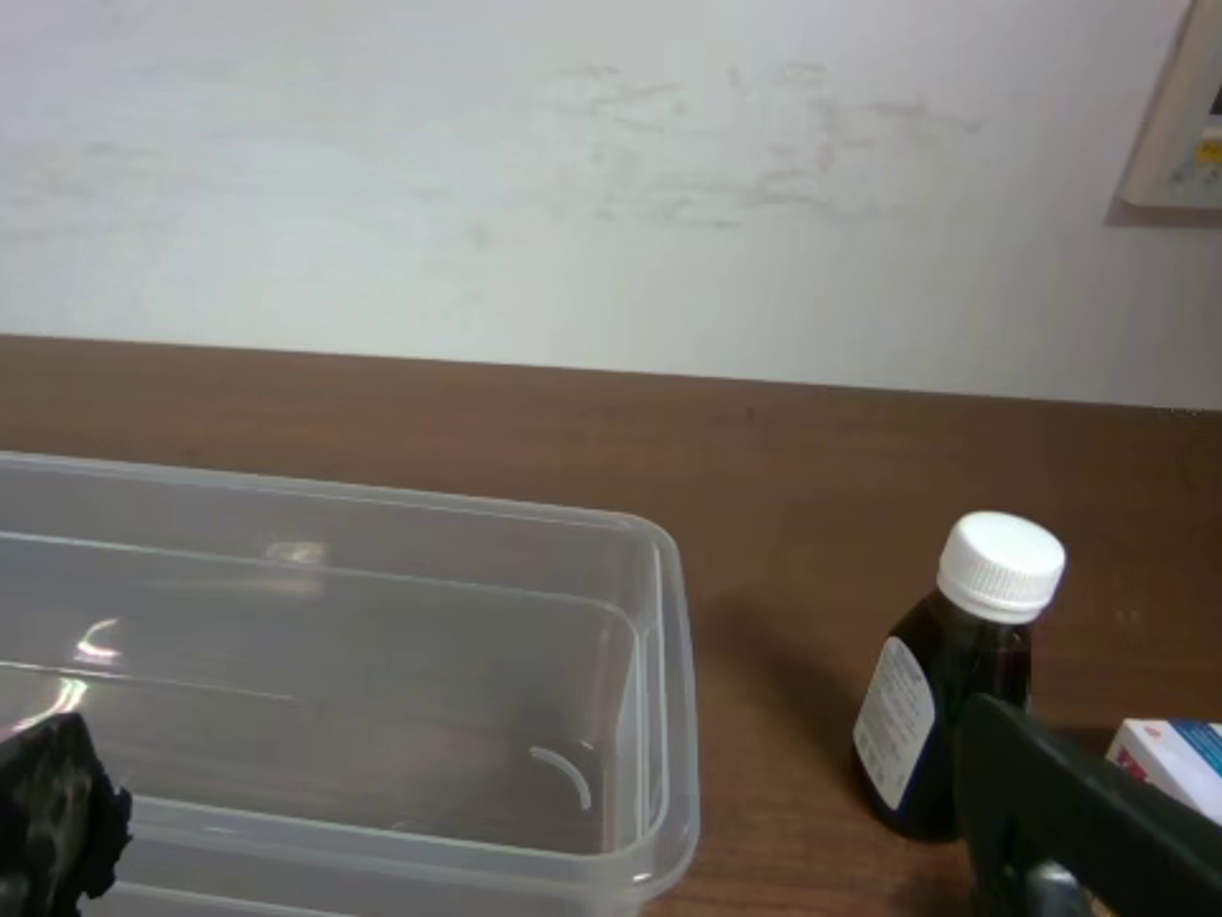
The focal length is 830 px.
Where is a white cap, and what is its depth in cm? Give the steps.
Position in the image: (1001, 564)
Edge pixels: (984, 618), (1018, 517)
Span in the image = sqrt((1018 - 984)**2 + (618 - 517)**2) = 107 px
Actual span ~ 3.2 cm
Depth = focal length * actual span / span in the image = 830 * 3.2 / 107 = 24.8 cm
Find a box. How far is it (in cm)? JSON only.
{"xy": [1218, 765], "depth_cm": 27.6}
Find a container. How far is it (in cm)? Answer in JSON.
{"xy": [375, 671], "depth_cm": 31.1}
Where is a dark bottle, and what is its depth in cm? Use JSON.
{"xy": [955, 653], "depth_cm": 24.9}
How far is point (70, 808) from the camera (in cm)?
8.1
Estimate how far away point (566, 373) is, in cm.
62.2
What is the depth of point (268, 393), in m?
0.578
